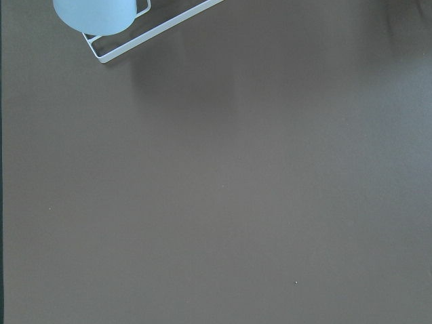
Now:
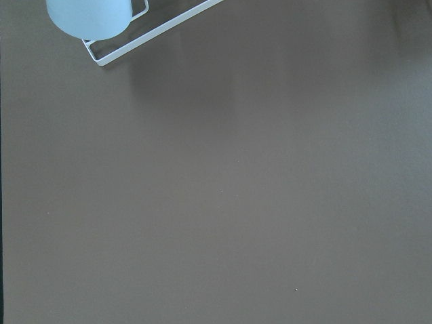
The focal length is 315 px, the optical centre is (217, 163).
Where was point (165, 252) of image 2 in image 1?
[167, 246]
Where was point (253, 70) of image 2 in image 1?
[252, 68]
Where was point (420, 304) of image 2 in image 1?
[416, 294]
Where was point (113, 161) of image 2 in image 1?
[115, 157]
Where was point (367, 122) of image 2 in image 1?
[363, 119]
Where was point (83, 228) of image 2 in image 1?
[84, 223]
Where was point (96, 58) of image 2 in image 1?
[98, 55]
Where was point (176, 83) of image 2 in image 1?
[177, 80]
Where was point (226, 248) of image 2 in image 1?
[227, 242]
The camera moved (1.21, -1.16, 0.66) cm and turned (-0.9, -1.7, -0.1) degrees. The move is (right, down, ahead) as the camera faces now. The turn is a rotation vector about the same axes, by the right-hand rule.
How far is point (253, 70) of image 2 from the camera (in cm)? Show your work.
In image 1: (252, 68)
Lens distortion: small
Corrected for the turn = (252, 68) rotated by (0.9, 1.7, 0.1) degrees = (262, 62)
Shift in x = 262 - 253 = 9 px, too small to triangulate
Depth ~ 37.6 cm
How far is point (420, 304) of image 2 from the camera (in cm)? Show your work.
In image 1: (416, 294)
Lens distortion: small
Corrected for the turn = (416, 294) rotated by (0.9, 1.7, 0.1) degrees = (428, 291)
Shift in y = 291 - 304 = -13 px
Pixels from centre = 291 - 163 = 128 px
Depth = (focal length * move down - pixels from centre * move ahead) / shift = (315 * (-1.16) - 128 * 0.66) / (-13) = (-365.4 - 84.48) / (-13) = -449.88 / (-13) = 34.6 cm
